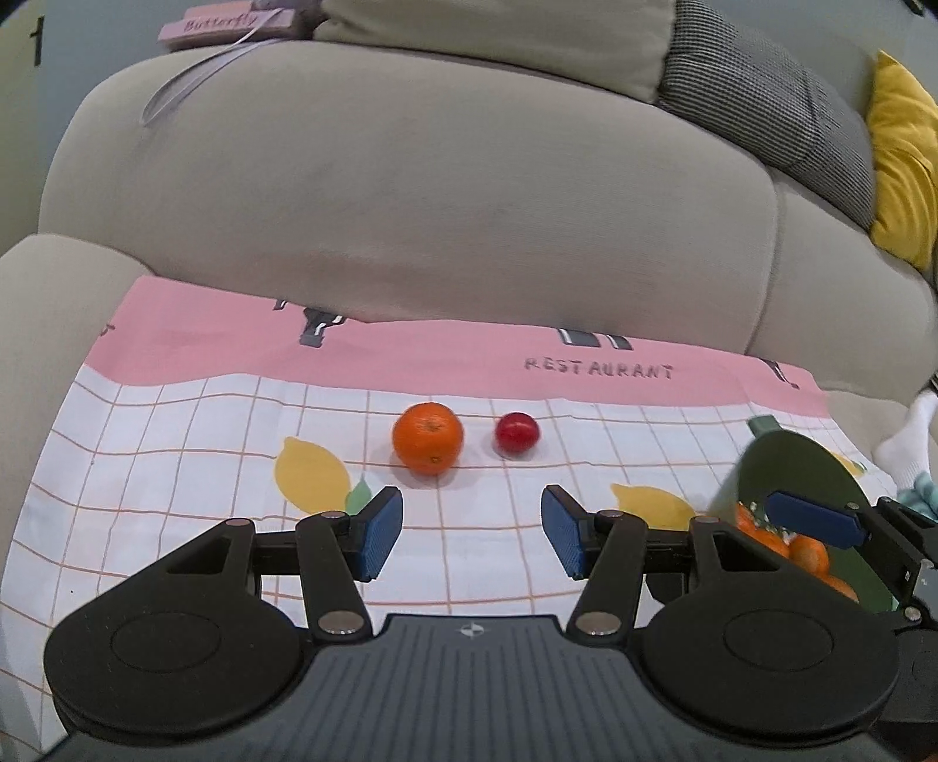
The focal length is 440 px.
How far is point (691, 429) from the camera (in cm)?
37.6
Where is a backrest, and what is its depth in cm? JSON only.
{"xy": [440, 206], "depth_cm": 39.6}
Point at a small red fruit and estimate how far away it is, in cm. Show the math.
Position in the image: (517, 432)
Endpoints: (493, 434), (540, 434)
Size in pixels = 540 - 493 = 47 px
True size ≈ 3.4 cm
Depth = focal length · true size / size in pixels = 440 · 3.4 / 47 = 31.8 cm
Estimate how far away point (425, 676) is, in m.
0.050
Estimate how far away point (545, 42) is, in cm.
36.1
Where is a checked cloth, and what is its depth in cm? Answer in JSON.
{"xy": [235, 422], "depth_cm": 28.0}
